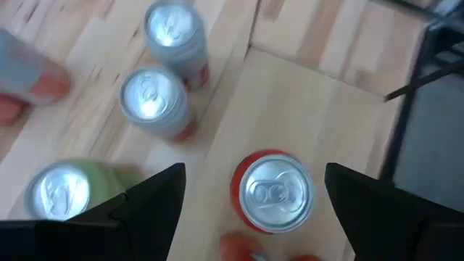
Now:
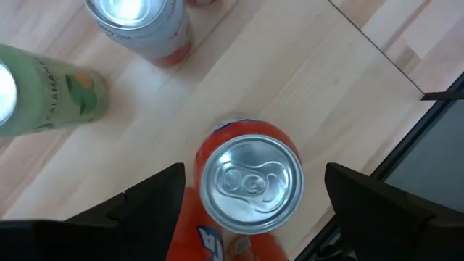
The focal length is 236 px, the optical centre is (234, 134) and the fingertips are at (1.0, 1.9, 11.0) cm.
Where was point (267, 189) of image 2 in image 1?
[288, 193]
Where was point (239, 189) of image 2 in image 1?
[268, 198]
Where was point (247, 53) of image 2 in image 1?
[241, 111]
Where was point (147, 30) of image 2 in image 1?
[167, 118]
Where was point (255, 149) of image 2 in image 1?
[270, 167]
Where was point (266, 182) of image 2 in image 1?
[285, 188]
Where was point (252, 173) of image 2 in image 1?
[274, 184]
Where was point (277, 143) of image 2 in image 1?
[283, 158]
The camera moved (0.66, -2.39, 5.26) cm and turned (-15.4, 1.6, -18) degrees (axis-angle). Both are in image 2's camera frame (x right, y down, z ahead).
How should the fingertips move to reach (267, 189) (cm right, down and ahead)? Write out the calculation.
Same point in image 1: (288, 193)
Lens distortion: small
Corrected for the turn = (288, 193) rotated by (15.4, -1.6, 18) degrees = (269, 141)
Parallax in y = 141 − 189 = -48 px
Pixels from centre = 141 − 134 = 7 px
Depth = (focal length × move down − pixels from centre × move ahead) / parallax = (236 × (-2.39) − 7 × 5.26) / (-48) = (-564.04 − 36.82) / (-48) = -600.86 / (-48) = 12.5 cm
Right of the camera = (x − centre x) × depth / focal length = (267 − 234) × 12.5 / 236 = 1.7 cm
Down from the camera = (y − centre y) × depth / focal length = (189 − 134) × 12.5 / 236 = 2.9 cm
From the fingertips = (right, down, depth) − fingertips = (1.7, 2.9, 12.5) − (1.0, 1.9, 11.0) = (0.7, 1.0, 1.5) cm
Is that point where the fingertips would close? maybe
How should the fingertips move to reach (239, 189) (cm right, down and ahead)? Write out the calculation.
Same point in image 1: (268, 198)
Lens distortion: small
Corrected for the turn = (268, 198) rotated by (15.4, -1.6, 18) degrees = (249, 140)
Parallax in y = 140 − 189 = -49 px
Pixels from centre = 140 − 134 = 6 px
Depth = (focal length × move down − pixels from centre × move ahead) / parallax = (236 × (-2.39) − 6 × 5.26) / (-49) = (-564.04 − 31.56) / (-49) = -595.6 / (-49) = 12.2 cm
Right of the camera = (x − centre x) × depth / focal length = (239 − 234) × 12.2 / 236 = 0.3 cm
Down from the camera = (y − centre y) × depth / focal length = (189 − 134) × 12.2 / 236 = 2.8 cm
From the fingertips = (right, down, depth) − fingertips = (0.3, 2.8, 12.2) − (1.0, 1.9, 11.0) = (-0.7, 0.9, 1.2) cm
Is that point where the fingertips would close? maybe
